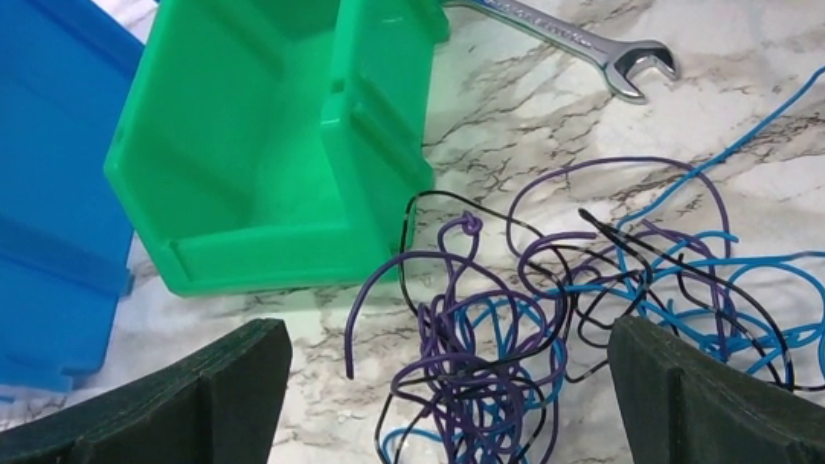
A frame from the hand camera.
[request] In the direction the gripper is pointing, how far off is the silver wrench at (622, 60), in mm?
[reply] 155
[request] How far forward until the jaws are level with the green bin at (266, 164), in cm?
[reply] 17.0
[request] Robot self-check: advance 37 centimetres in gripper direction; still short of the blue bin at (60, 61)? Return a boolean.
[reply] False
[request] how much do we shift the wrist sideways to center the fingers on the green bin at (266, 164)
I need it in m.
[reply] 0.106 to the left
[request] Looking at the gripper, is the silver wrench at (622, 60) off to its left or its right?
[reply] right
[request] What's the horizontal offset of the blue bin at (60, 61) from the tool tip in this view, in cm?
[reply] 21.5 to the left
